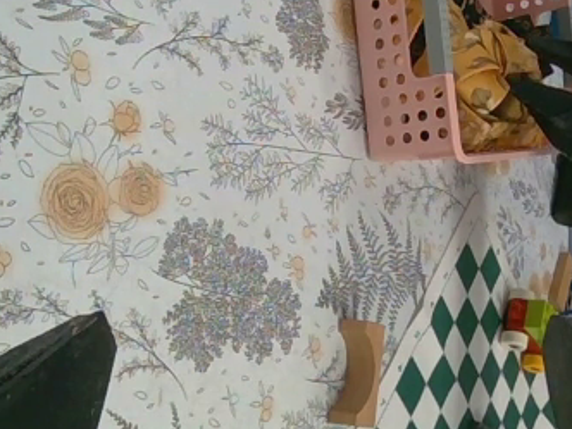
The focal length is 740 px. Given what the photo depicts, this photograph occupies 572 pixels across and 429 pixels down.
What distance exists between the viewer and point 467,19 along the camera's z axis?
63.9 cm

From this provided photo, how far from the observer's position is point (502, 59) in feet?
1.972

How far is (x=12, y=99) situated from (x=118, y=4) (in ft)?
0.283

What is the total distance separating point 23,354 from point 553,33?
2.380 feet

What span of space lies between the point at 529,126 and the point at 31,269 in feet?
1.507

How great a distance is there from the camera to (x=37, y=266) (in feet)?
1.185

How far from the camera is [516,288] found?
2.578ft

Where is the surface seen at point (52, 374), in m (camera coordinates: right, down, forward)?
(-0.037, 0.026, 0.120)

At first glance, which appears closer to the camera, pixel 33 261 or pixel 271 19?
pixel 33 261

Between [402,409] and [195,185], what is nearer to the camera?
[195,185]

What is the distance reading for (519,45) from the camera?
620 mm

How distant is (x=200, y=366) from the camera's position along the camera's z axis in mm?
437

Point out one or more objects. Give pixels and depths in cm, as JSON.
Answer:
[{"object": "basket", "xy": [393, 40], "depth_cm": 55.8}]

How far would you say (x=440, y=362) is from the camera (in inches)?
25.76

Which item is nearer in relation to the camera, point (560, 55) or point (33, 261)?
point (33, 261)

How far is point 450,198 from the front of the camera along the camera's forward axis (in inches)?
27.16

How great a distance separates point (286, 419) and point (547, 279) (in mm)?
489

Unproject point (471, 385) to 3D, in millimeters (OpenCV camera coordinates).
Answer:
(179, 164, 700)
